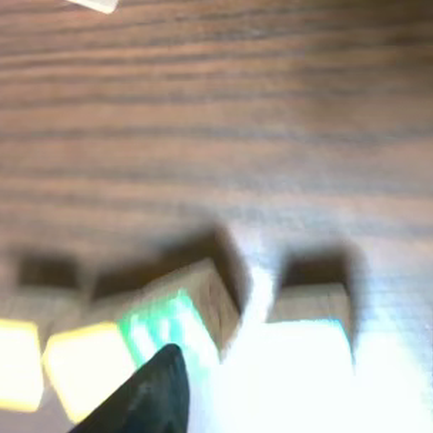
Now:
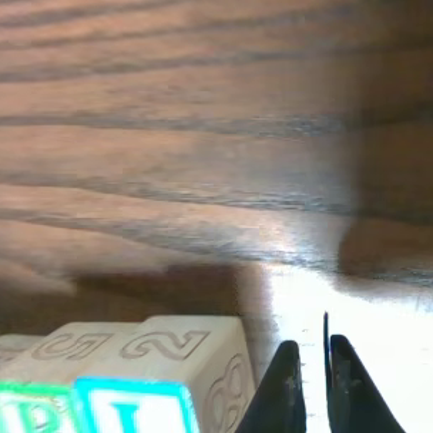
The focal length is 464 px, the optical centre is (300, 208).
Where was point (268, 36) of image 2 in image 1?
[347, 79]
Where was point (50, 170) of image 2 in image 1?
[168, 169]
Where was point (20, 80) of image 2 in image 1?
[149, 102]
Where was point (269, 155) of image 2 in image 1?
[344, 157]
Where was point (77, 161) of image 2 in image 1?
[193, 162]
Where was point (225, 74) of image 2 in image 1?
[316, 103]
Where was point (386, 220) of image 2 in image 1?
[421, 197]
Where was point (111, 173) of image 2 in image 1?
[221, 170]
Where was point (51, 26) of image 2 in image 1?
[181, 65]
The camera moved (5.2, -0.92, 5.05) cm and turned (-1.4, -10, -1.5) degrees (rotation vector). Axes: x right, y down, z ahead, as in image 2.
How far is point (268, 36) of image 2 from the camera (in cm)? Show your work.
Same point in image 1: (347, 79)
Lens distortion: small
Without the rotation = (347, 79) rotated by (1.4, 10, 1.5) degrees = (436, 64)
Disparity in x = 436 - 268 = 168 px
Pixels from centre = 436 - 300 = 136 px
Depth = (focal length * move right - pixels from centre * move ahead) / disparity = (464 * 5.2 - 136 * 5.05) / 168 = (2412.8 - 686.8) / 168 = 1726 / 168 = 10.3 cm
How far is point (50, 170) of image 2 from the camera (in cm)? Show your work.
Same point in image 1: (168, 169)
Lens distortion: small
Without the rotation = (168, 169) rotated by (1.4, 10, 1.5) degrees = (253, 157)
Disparity in x = 253 - 50 = 203 px
Pixels from centre = 253 - 300 = -47 px
Depth = (focal length * move right - pixels from centre * move ahead) / disparity = (464 * 5.2 - (-47) * 5.05) / 203 = (2412.8 - (-237.35)) / 203 = 2650.15 / 203 = 13.1 cm
